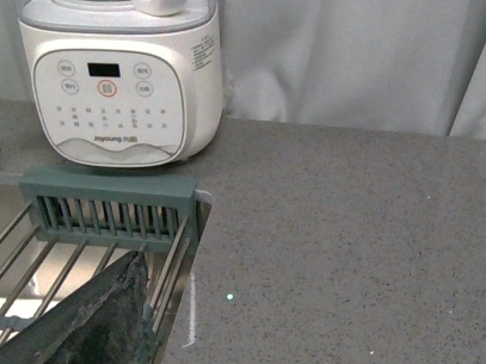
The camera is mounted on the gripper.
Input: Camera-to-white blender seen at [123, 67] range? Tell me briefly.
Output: Its depth is about 18.1 inches.
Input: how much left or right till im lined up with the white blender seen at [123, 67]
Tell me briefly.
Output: 7.0 inches left, more or less.
